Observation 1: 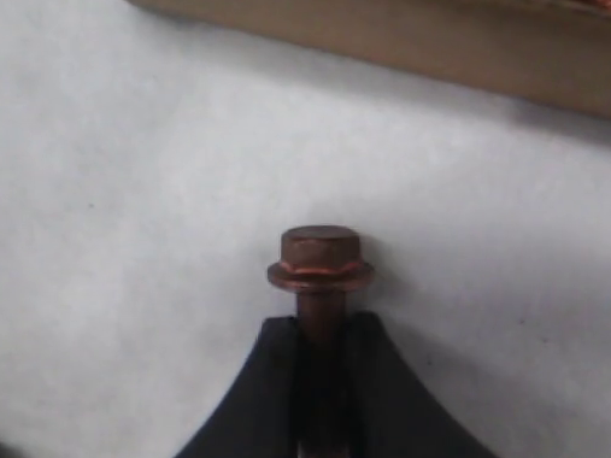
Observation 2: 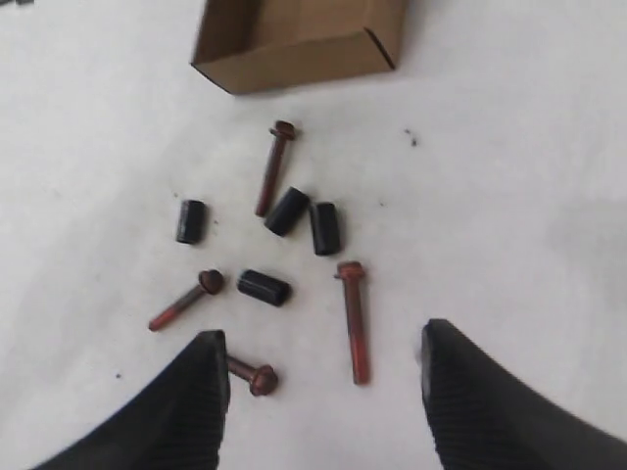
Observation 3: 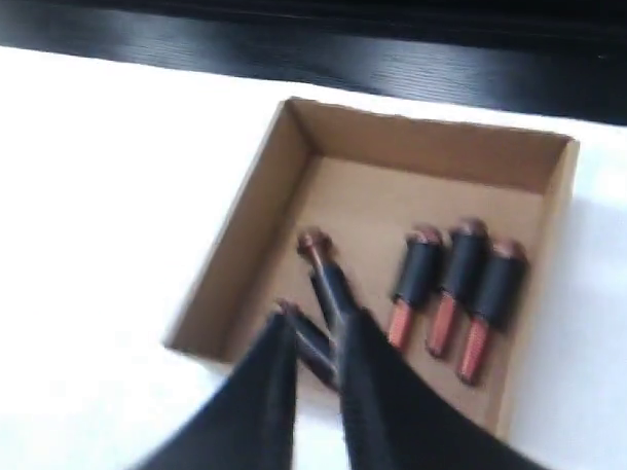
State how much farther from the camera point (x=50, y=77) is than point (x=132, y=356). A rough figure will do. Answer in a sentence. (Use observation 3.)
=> Point (x=50, y=77) is more remote from the camera than point (x=132, y=356) by 5 inches.
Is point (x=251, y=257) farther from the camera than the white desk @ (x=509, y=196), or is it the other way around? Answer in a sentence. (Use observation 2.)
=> Of point (x=251, y=257) and the white desk @ (x=509, y=196), the one farther from the camera is point (x=251, y=257).
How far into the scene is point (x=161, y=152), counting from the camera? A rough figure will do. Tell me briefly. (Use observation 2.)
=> The depth of point (x=161, y=152) is 17 inches.
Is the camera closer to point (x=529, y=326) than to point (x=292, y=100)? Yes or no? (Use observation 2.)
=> Yes
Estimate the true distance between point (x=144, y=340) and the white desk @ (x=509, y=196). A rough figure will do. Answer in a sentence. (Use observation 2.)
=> Going straight from point (x=144, y=340) to the white desk @ (x=509, y=196) covers 12 inches.
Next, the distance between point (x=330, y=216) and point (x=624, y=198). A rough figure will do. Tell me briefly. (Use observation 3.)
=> The Euclidean distance from point (x=330, y=216) to point (x=624, y=198) measures 7 inches.
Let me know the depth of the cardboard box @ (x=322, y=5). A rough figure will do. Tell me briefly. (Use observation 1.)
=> The camera depth at the cardboard box @ (x=322, y=5) is 3 inches.
